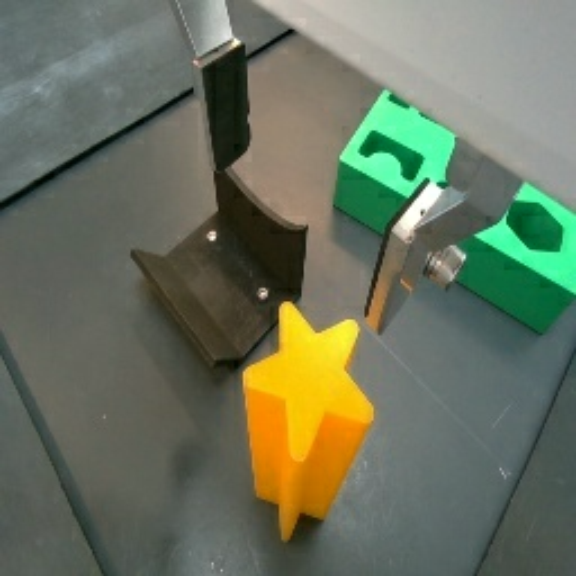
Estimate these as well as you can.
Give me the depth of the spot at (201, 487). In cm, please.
26.4 centimetres
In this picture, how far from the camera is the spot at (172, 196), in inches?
15.8 inches
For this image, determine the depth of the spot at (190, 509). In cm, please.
25.7 centimetres
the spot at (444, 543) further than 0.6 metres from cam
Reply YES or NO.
NO
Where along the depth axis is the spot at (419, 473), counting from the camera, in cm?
27.2 centimetres
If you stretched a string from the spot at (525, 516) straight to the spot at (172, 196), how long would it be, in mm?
389 millimetres
